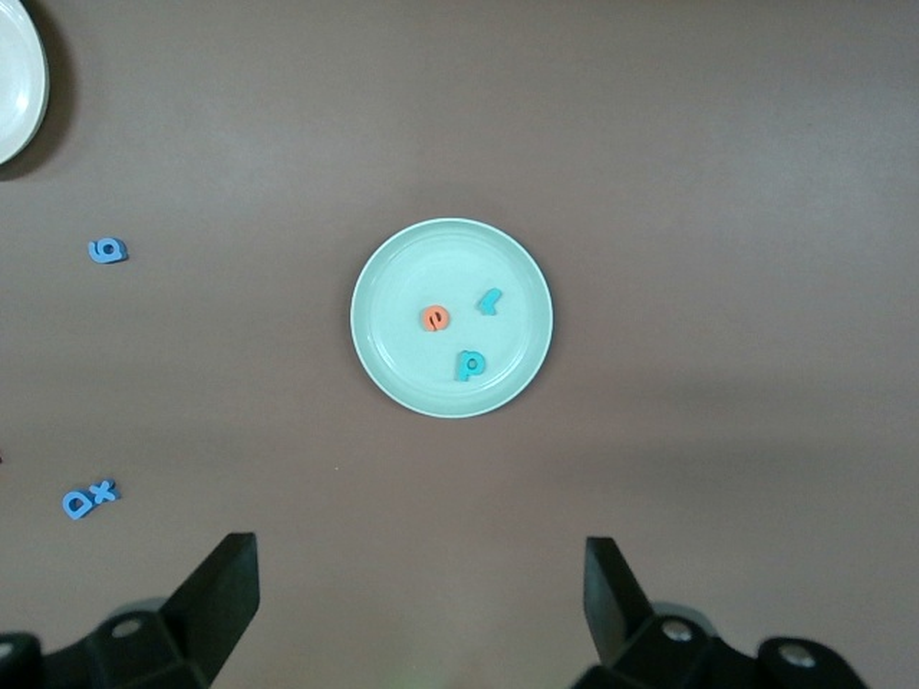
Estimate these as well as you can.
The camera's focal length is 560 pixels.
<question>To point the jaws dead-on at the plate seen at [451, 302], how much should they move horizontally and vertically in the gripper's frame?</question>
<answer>0.1 inches right and 2.3 inches up</answer>
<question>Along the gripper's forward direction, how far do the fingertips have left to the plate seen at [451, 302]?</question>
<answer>roughly 16.1 inches</answer>
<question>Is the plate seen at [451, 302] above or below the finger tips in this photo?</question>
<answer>above</answer>
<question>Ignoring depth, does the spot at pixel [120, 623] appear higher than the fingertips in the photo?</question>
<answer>no</answer>
